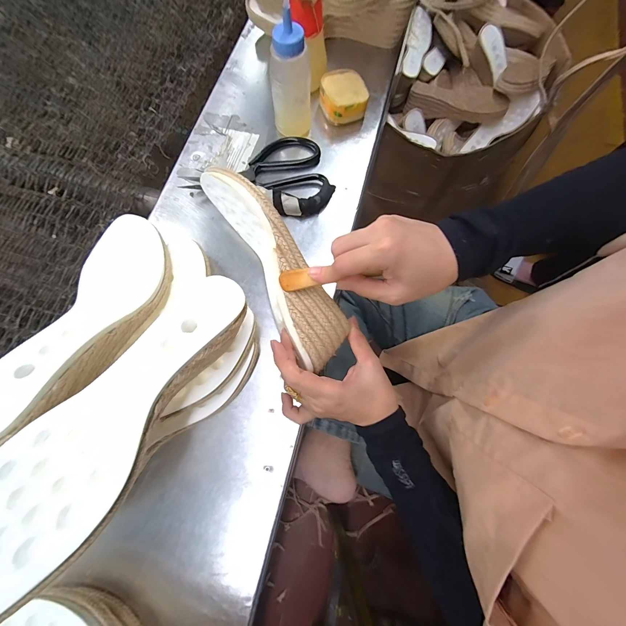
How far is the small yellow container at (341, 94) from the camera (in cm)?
40.0
